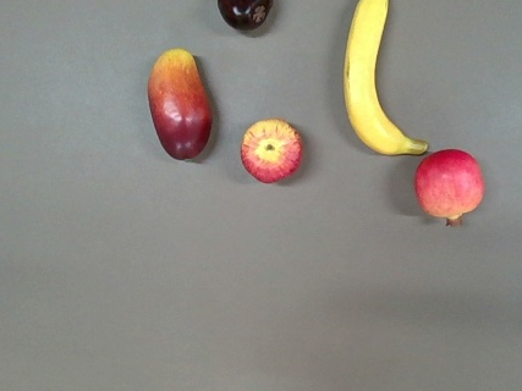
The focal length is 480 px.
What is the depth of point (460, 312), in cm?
61.2
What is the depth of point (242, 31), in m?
0.553
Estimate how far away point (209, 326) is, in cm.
63.1
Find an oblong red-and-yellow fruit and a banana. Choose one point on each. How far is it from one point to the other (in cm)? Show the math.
Oblong red-and-yellow fruit: pixel (181, 110), depth ≈ 52.2 cm
Banana: pixel (382, 136), depth ≈ 54.0 cm
Offset in the image plane ≈ 22.6 cm
Depth offset = 54.0 − 52.2 = 1.8 cm
Distance = √(offset in the image plane² + depth offset²) = √(22.6² + 1.8²) = 22.7 cm
